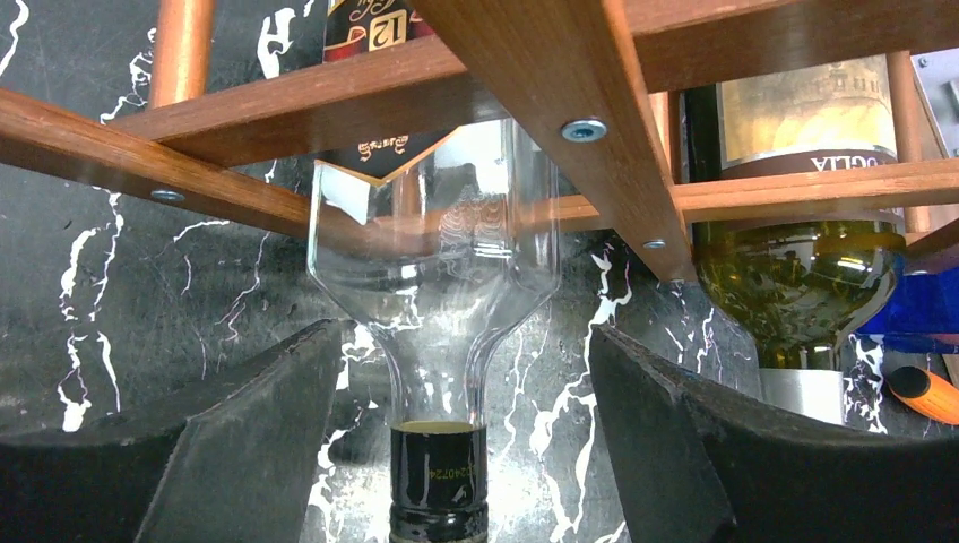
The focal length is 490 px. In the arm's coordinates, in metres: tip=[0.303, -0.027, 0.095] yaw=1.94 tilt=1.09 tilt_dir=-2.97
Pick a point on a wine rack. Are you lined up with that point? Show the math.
Wine rack: pixel (554, 61)
Going straight down, the gripper lands at: (462, 334)
Gap right in the image: about -0.019 m (measured parallel to the ground, though from here the point appears right of the landing spot)
Gap up in the image: about 0.030 m
Image right, in the arm's axes = (cos(yaw), sin(yaw)) = (cos(1.94), sin(1.94)) = (-0.361, 0.933)
Image up, in the arm's axes = (-sin(yaw), cos(yaw)) = (-0.933, -0.361)
Move = gap right * image right + gap up * image up = -0.019 * (-0.361, 0.933) + 0.030 * (-0.933, -0.361) = (-0.021, -0.029) m
New position = tip + move = (0.303, -0.027) + (-0.021, -0.029) = (0.282, -0.056) m
Distance to move = sqrt((-0.021)^2 + (-0.029)^2) = 0.036 m
Lined up (within 0.02 m)? 0.036 >= 0.02, so no
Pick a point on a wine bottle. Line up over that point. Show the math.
Wine bottle: pixel (797, 274)
Going straight down, the gripper lands at: (462, 334)
Gap right in the image: about 0.129 m
Gap up in the image: about 0.024 m
Image right, in the arm's axes = (cos(yaw), sin(yaw)) = (cos(1.94), sin(1.94)) = (-0.361, 0.933)
Image up, in the arm's axes = (-sin(yaw), cos(yaw)) = (-0.933, -0.361)
Move = gap right * image right + gap up * image up = 0.129 * (-0.361, 0.933) + 0.024 * (-0.933, -0.361) = (-0.069, 0.112) m
New position = tip + move = (0.303, -0.027) + (-0.069, 0.112) = (0.234, 0.085) m
Distance to move = sqrt((-0.069)^2 + 0.112^2) = 0.132 m
Already lined up (within 0.02 m)? 0.132 >= 0.02, so no
